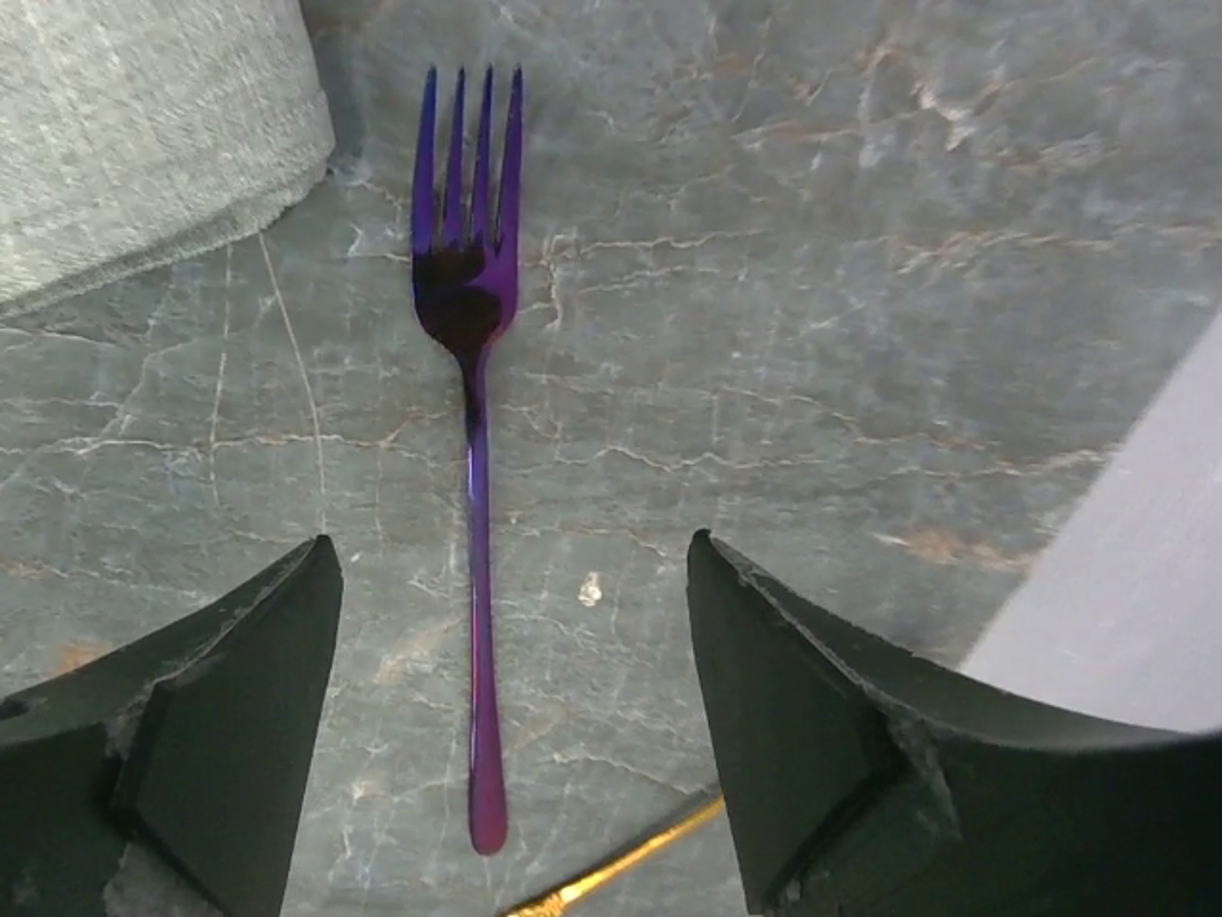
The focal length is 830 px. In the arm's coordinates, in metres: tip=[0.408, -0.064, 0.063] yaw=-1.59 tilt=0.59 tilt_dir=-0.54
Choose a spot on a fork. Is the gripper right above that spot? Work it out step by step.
Fork: at (466, 253)
Spot straight below the gripper: (442, 450)
Gap right in the image ~ 0.006 m
Gap up in the image ~ 0.046 m
Image right, in the arm's axes = (cos(yaw), sin(yaw)) = (cos(-1.59), sin(-1.59)) = (-0.019, -1.000)
Image up, in the arm's axes = (-sin(yaw), cos(yaw)) = (1.000, -0.019)
Move = gap right * image right + gap up * image up = 0.006 * (-0.019, -1.000) + 0.046 * (1.000, -0.019) = (0.046, -0.007) m
New position = tip + move = (0.408, -0.064) + (0.046, -0.007) = (0.454, -0.071) m
Distance to move = sqrt(0.046**2 + (-0.007)**2) = 0.047 m
Lined up (within 0.02 m)? 0.047 >= 0.02, so no
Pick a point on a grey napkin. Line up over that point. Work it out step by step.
Grey napkin: at (10, 148)
Spot straight below the gripper: (442, 450)
Gap right in the image ~ -0.073 m
Gap up in the image ~ 0.069 m
Image right, in the arm's axes = (cos(yaw), sin(yaw)) = (cos(-1.59), sin(-1.59)) = (-0.019, -1.000)
Image up, in the arm's axes = (-sin(yaw), cos(yaw)) = (1.000, -0.019)
Move = gap right * image right + gap up * image up = -0.073 * (-0.019, -1.000) + 0.069 * (1.000, -0.019) = (0.070, 0.072) m
New position = tip + move = (0.408, -0.064) + (0.070, 0.072) = (0.478, 0.008) m
Distance to move = sqrt(0.070**2 + 0.072**2) = 0.100 m
Lined up before the move (within 0.02 m)? 0.100 >= 0.02, so no
